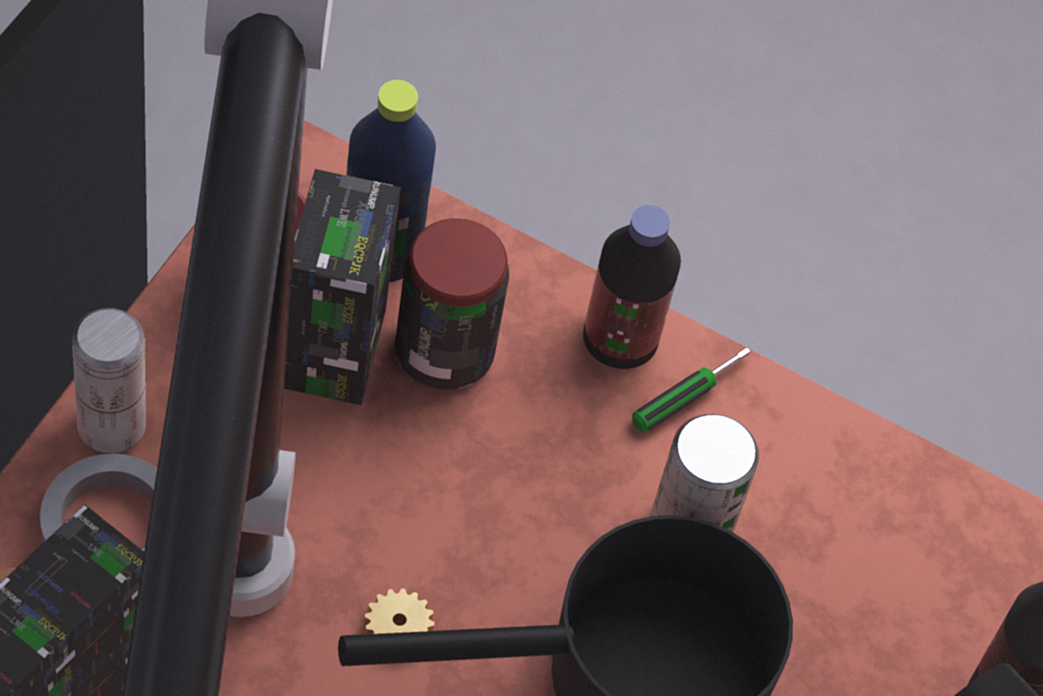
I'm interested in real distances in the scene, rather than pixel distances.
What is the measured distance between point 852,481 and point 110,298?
0.800m

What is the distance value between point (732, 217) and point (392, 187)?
1.115 meters

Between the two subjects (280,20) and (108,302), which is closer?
(280,20)

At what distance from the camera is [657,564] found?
2.085m

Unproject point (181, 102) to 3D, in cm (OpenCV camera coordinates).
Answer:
(-39.2, -28.3, 313.0)

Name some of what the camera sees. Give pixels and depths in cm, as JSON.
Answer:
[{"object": "jar", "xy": [451, 304], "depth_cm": 207.2}, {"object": "screwdriver", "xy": [680, 395], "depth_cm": 217.6}]

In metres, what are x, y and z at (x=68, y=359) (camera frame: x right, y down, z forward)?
(-0.429, 0.010, 2.575)

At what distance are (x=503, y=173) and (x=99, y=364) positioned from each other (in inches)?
46.42

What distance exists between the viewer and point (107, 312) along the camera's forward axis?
202.5cm

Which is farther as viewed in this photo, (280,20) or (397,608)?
(397,608)

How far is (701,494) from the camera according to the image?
2.027m

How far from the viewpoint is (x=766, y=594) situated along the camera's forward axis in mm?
2034

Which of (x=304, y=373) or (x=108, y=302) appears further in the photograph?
(x=108, y=302)

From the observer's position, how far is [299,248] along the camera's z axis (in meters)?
2.027

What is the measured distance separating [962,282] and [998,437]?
206mm

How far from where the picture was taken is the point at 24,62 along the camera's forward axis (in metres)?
2.146

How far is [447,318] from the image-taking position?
2083mm

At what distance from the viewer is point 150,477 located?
81.87 inches
